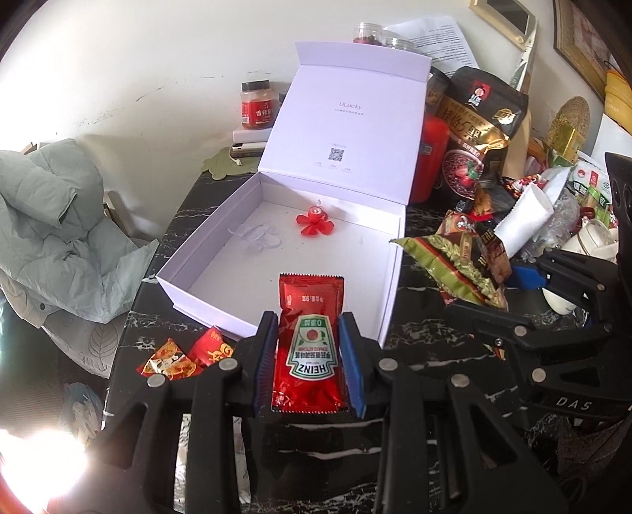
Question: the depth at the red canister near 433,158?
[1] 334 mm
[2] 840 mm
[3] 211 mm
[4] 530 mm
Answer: [1] 334 mm

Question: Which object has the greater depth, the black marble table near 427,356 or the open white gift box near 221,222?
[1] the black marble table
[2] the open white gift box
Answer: [2] the open white gift box

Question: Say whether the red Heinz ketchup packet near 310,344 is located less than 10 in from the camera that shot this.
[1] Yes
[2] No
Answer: [1] Yes

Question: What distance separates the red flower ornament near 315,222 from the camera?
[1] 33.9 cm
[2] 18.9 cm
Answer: [1] 33.9 cm

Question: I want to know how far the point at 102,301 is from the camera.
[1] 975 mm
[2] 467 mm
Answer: [2] 467 mm

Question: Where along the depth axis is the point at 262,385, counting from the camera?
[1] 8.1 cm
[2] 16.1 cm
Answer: [1] 8.1 cm

